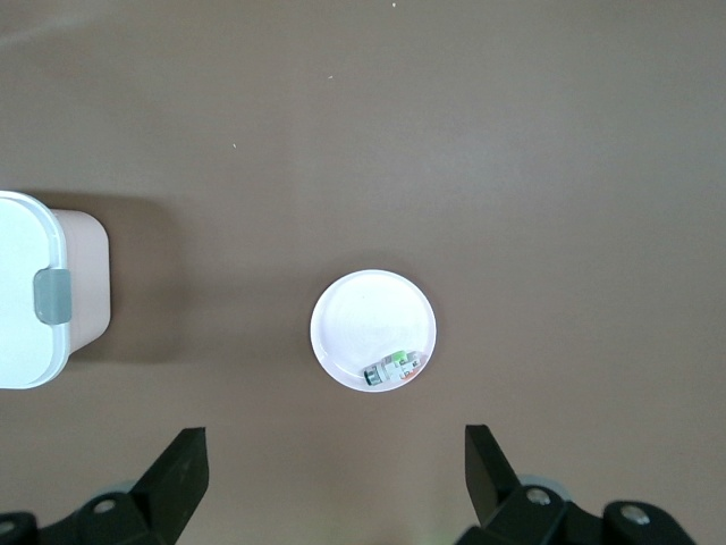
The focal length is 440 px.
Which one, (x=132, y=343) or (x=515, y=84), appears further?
(x=132, y=343)

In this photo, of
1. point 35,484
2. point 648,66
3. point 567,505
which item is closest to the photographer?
point 567,505

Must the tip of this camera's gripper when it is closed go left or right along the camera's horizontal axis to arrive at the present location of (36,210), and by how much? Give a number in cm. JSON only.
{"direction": "left", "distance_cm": 36.6}

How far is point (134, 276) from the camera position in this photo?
0.67 meters

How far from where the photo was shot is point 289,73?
2.017 ft

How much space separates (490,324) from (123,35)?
67.3 cm

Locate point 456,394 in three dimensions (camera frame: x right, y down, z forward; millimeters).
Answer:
(139, 184, 671)

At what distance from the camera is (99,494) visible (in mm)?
721

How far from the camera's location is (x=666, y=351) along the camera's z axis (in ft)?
2.13

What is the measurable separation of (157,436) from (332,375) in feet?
1.02

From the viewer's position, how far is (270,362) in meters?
0.68

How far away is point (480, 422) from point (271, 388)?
0.33m

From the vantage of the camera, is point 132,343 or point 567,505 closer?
point 567,505

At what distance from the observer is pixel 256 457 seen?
2.296 ft

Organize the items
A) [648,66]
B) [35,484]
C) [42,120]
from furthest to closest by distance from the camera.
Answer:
[35,484]
[42,120]
[648,66]

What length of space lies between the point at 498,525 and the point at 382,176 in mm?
571

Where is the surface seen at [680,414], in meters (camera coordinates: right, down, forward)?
(0.479, 0.214, 0.662)

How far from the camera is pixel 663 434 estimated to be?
0.67 metres

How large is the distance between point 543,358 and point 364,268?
11.86 inches

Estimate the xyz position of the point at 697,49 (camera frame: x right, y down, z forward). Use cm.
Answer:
(44.8, -30.4, 58.9)

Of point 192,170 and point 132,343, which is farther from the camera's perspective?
point 132,343

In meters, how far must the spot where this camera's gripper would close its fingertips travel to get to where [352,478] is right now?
0.60

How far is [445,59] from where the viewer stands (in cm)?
60.4

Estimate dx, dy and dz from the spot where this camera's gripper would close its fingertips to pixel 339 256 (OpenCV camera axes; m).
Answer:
(-0.027, -0.087, 0.486)

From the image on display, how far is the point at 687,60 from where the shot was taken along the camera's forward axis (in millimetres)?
591

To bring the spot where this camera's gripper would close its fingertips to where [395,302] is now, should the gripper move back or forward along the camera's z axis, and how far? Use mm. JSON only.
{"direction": "forward", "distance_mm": 488}

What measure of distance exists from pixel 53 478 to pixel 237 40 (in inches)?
29.74
